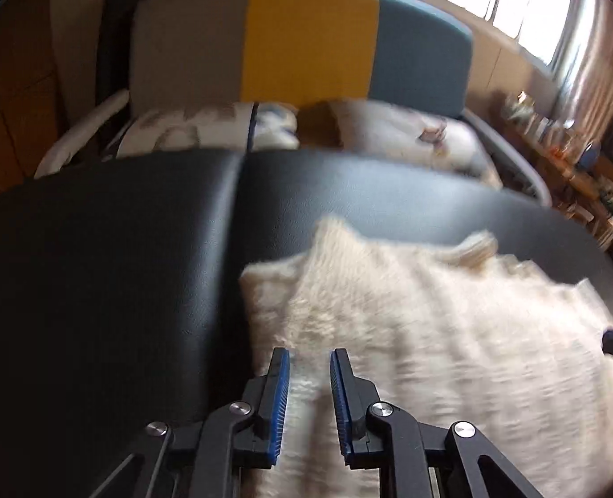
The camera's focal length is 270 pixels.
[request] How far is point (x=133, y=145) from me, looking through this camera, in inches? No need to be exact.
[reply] 20 inches
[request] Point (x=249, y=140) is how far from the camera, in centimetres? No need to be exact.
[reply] 55 centimetres
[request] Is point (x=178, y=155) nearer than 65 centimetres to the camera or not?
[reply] yes
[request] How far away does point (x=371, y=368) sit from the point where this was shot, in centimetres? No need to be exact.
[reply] 13 centimetres
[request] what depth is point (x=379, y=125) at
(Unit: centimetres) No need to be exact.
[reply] 64 centimetres
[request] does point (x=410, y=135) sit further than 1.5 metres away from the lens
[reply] no
